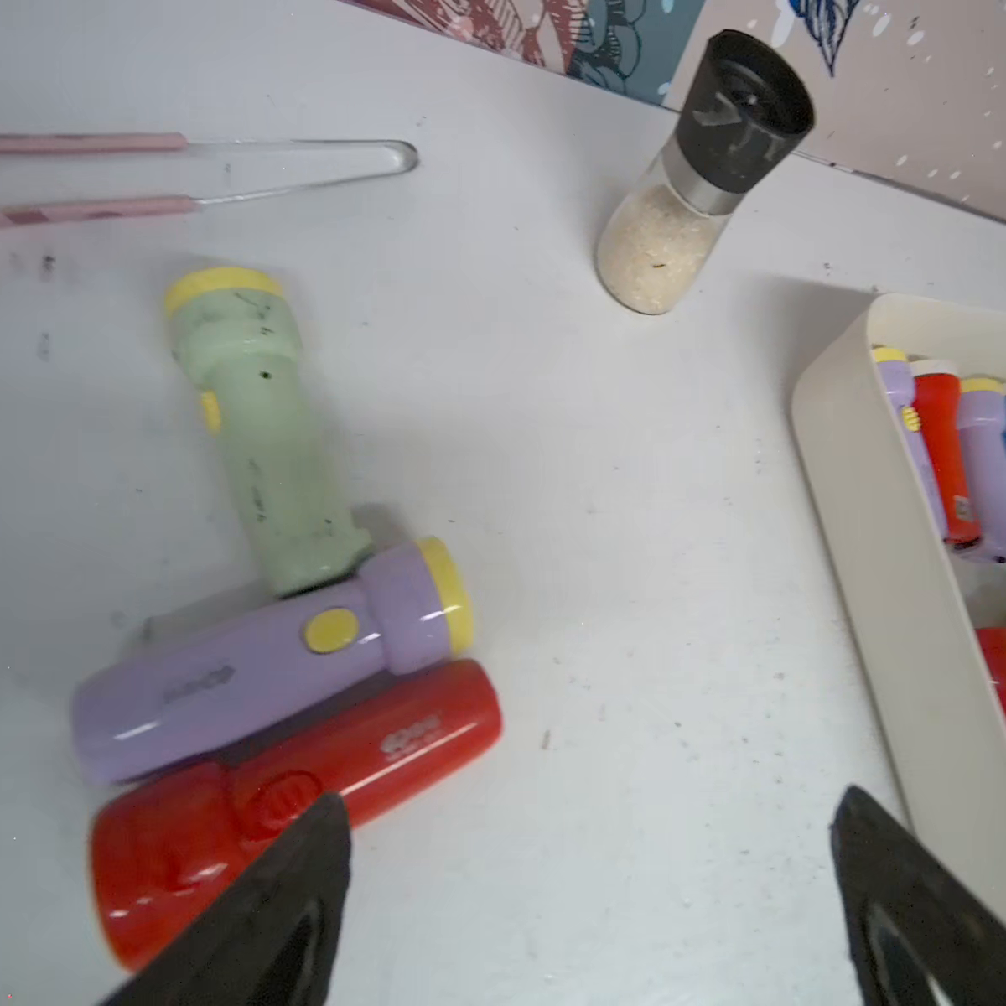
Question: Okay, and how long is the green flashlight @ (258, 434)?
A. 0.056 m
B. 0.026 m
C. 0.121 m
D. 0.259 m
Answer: C

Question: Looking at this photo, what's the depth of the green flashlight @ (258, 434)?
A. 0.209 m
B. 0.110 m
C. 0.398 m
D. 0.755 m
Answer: A

